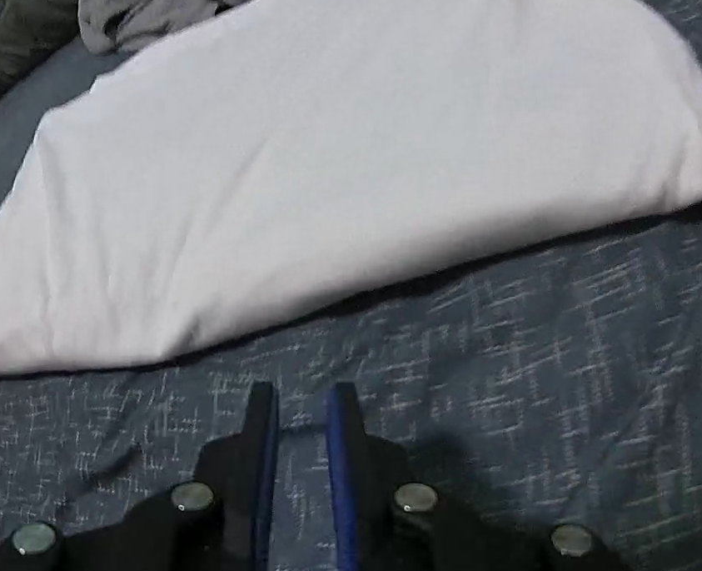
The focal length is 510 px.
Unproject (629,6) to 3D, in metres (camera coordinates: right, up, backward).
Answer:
(0.126, 0.119, -0.175)

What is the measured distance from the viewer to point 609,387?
0.129 meters

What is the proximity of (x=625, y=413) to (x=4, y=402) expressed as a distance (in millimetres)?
310

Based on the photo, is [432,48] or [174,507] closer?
[174,507]

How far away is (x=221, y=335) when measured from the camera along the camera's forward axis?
0.638 feet

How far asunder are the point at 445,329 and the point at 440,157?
6.3 cm

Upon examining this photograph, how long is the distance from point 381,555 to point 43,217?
0.332m

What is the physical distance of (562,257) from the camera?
157 millimetres

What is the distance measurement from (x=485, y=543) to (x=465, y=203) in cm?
11.6

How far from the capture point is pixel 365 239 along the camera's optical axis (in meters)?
0.174

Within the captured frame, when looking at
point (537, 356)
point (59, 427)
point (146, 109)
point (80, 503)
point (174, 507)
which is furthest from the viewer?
point (146, 109)

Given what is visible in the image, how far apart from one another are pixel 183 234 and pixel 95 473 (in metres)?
0.114

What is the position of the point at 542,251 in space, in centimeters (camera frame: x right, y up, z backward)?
(6.4, 1.1, -16.1)

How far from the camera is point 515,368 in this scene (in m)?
0.147

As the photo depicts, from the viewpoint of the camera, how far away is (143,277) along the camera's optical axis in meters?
0.218

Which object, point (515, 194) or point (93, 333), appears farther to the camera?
point (93, 333)

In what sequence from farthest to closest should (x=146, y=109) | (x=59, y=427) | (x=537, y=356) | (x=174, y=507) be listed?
(x=146, y=109) > (x=59, y=427) > (x=537, y=356) > (x=174, y=507)

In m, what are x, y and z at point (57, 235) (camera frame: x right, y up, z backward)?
(-0.185, 0.031, -0.282)

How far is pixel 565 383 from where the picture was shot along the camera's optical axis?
13.7cm

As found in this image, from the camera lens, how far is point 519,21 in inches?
7.97

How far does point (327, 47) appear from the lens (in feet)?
0.866

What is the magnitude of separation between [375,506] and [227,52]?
340mm
